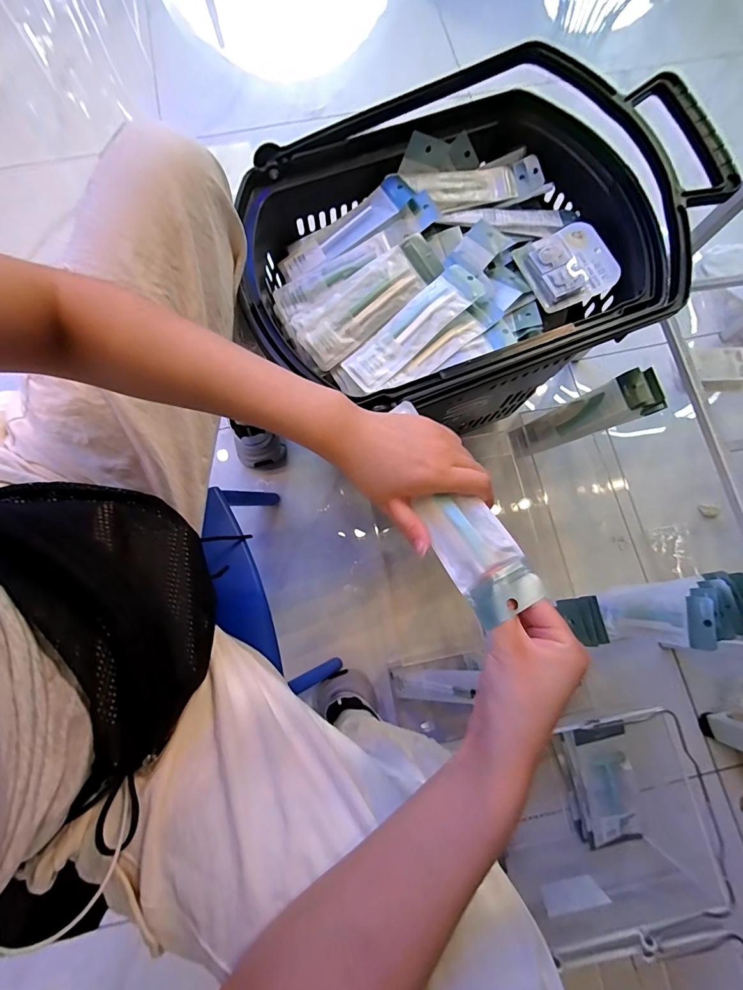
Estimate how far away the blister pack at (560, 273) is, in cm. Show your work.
Edges: (529, 287), (608, 249)
Physical span across the line of sight ~ 11.2 cm
Apparent span = sqrt((608 - 529)**2 + (287 - 249)**2) = 88 px
Focal length ~ 410 px
Distance from the camera = focal length * physical span / apparent span = 410 * 11.2 / 88 = 52.2 cm
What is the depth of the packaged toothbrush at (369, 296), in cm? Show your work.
Edges: (303, 354), (429, 245)
Physical span across the line of sight ~ 20.3 cm
Apparent span = sqrt((429 - 303)**2 + (354 - 245)**2) = 167 px
Distance from the camera = focal length * physical span / apparent span = 410 * 20.3 / 167 = 49.8 cm
